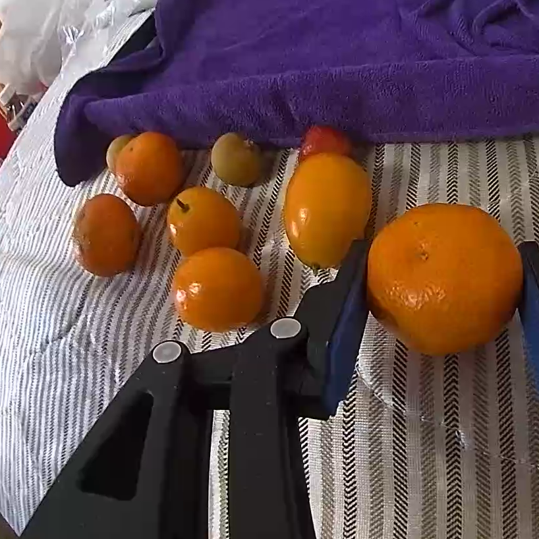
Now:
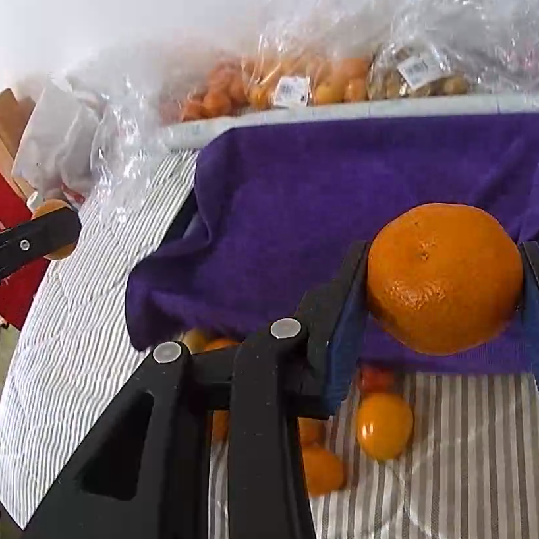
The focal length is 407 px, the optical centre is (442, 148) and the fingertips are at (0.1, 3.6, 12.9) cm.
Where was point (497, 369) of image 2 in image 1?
[502, 132]
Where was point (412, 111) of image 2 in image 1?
out of view
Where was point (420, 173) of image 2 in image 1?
out of view
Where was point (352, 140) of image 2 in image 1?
out of view
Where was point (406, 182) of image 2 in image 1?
out of view
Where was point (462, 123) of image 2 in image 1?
out of view
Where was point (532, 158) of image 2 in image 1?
out of view
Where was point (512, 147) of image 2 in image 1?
out of view
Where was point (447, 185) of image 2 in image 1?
out of view
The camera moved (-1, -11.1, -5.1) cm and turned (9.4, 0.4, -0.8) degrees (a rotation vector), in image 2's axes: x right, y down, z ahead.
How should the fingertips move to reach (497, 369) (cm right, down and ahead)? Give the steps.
Match in image 1: (502, 132)
Lens distortion: too large to triangulate
Estimated depth ≈ 20.8 cm
Right of the camera ≈ 3.2 cm
Down from the camera ≈ 12.7 cm
From the fingertips = (right, down, depth) − fingertips = (3.2, 12.7, 20.8) − (0.1, 3.6, 12.9) = (3.1, 9.1, 7.9) cm
Would closing now pinch that exact spot? no
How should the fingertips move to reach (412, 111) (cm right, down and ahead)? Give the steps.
Match in image 1: out of view, so can't triangulate
Estimated depth ≈ 37.1 cm
Right of the camera = (x − centre x) × depth / focal length = (412 − 442) × 37.1 / 407 = -2.7 cm
Down from the camera = (y − centre y) × depth / focal length = (111 − 148) × 37.1 / 407 = -3.4 cm
From the fingertips = (right, down, depth) − fingertips = (-2.7, -3.4, 37.1) − (0.1, 3.6, 12.9) = (-2.8, -7.0, 24.2) cm
Would closing now pinch that exact spot? no
